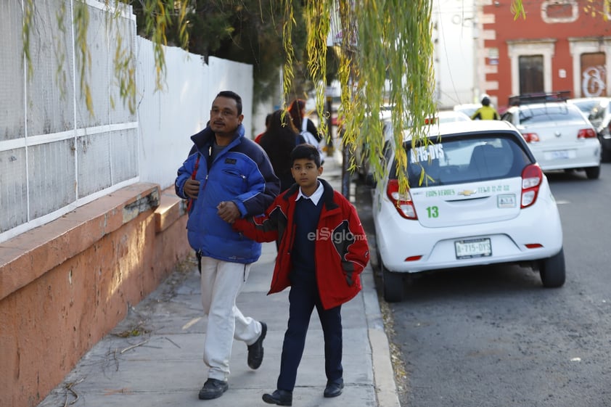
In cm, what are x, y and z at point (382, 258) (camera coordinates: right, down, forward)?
(74, 53, 828)

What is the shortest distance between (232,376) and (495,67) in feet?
132

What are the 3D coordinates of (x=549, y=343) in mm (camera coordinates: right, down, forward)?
(1929, 1106, 6820)

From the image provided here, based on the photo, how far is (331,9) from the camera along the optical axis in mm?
4395

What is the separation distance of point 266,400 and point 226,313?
2.20ft

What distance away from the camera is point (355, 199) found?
56.2 ft

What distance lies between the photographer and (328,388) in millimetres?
5508

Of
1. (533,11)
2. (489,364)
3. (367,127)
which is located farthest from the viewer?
(533,11)

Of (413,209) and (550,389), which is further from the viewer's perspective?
(413,209)

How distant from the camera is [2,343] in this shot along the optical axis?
15.6ft

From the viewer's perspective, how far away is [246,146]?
568cm

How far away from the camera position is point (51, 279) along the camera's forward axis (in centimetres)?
552

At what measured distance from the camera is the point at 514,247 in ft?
26.8

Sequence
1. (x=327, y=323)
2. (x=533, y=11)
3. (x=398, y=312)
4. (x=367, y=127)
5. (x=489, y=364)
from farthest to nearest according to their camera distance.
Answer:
1. (x=533, y=11)
2. (x=398, y=312)
3. (x=489, y=364)
4. (x=327, y=323)
5. (x=367, y=127)

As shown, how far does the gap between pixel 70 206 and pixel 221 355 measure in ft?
5.59

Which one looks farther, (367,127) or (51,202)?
(51,202)

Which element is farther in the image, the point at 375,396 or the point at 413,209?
the point at 413,209

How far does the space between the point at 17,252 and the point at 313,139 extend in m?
5.25

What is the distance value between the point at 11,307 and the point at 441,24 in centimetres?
284

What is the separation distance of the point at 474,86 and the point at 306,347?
39616mm

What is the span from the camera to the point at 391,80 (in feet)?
12.9

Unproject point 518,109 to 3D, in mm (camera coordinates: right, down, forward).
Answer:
(4586, -2031, 18594)

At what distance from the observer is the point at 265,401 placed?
5.18 m
